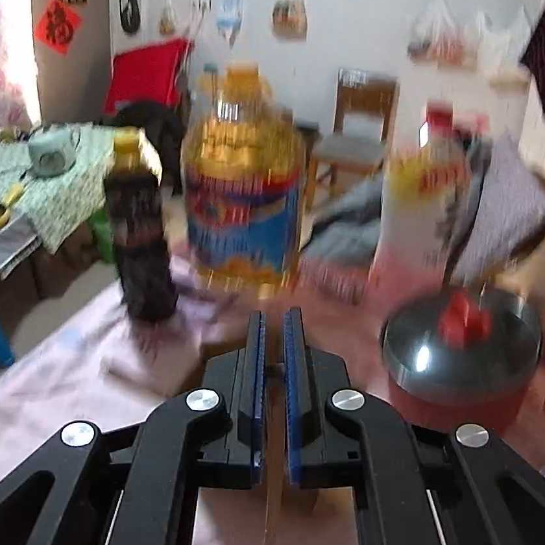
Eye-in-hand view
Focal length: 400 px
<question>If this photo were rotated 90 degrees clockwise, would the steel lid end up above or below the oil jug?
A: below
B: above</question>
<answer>A: below</answer>
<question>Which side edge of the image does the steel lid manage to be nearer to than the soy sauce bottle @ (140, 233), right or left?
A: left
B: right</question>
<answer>B: right</answer>
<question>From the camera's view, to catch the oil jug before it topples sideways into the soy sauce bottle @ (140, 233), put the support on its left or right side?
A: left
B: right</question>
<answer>A: left</answer>
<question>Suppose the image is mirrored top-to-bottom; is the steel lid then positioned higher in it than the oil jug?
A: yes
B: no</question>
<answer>A: yes</answer>
